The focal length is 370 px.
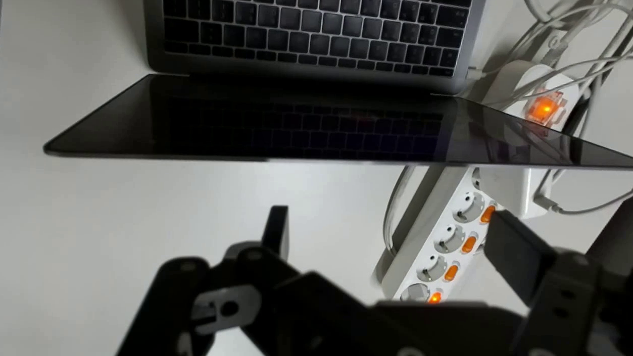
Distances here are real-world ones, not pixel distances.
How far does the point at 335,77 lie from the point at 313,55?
29 millimetres

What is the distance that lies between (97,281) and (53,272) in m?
0.042

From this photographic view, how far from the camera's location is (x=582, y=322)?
0.081 m

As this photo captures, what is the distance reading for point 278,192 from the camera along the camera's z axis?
1.324 feet

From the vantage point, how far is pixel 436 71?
37.2 centimetres

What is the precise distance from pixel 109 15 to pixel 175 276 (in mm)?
291

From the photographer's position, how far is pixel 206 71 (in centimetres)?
33.0

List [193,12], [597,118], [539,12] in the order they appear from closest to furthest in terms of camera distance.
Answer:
[193,12], [539,12], [597,118]

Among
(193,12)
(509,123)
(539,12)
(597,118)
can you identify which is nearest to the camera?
(509,123)

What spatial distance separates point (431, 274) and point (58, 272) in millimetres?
413

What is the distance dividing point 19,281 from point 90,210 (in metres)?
0.111

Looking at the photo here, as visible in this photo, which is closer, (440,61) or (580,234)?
(440,61)

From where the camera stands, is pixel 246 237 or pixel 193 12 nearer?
pixel 193 12

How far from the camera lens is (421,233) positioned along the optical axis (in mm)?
428

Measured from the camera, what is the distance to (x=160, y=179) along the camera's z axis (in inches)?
14.61

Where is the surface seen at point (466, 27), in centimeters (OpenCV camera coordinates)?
(14.5, -14.7, 35.9)

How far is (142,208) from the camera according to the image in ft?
1.246

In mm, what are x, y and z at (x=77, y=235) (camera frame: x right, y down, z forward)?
(-241, 58, 377)

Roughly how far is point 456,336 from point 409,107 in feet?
0.796

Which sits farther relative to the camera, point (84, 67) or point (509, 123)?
point (84, 67)

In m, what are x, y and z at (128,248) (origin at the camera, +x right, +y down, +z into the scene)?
(-0.199, 0.074, 0.394)

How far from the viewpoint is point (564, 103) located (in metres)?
0.375

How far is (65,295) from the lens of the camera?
40.1 cm
